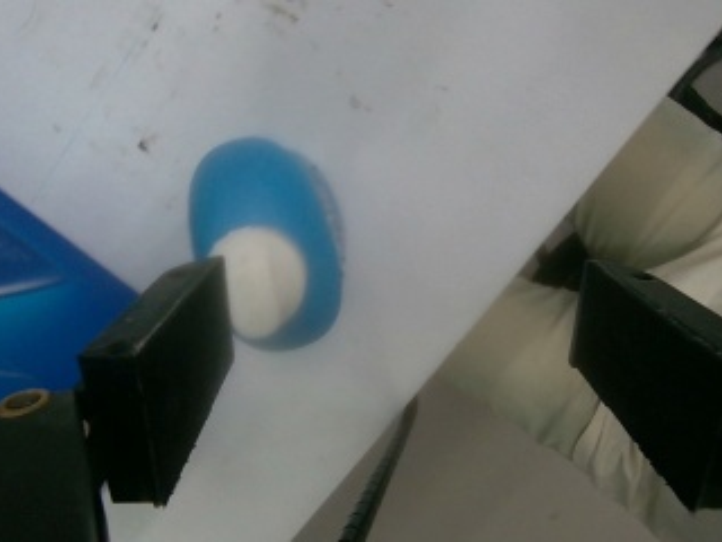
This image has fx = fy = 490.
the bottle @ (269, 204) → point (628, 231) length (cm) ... 43.3
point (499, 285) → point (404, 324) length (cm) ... 7.3
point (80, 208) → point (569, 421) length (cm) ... 46.4
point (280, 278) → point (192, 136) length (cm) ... 21.7
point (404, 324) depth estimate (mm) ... 353
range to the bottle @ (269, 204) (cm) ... 16.9
